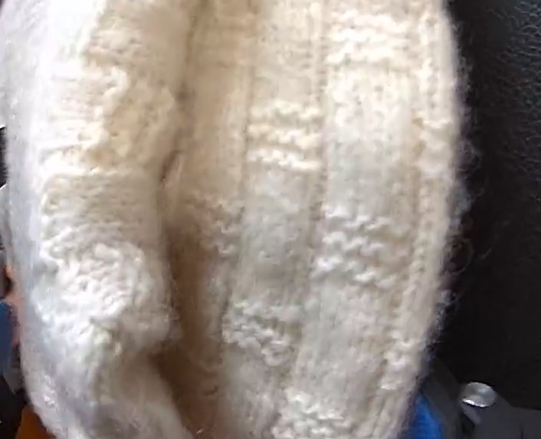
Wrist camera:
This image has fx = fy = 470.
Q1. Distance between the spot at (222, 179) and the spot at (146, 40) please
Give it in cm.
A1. 2.8 cm

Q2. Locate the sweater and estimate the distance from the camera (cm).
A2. (261, 88), 8.1 cm

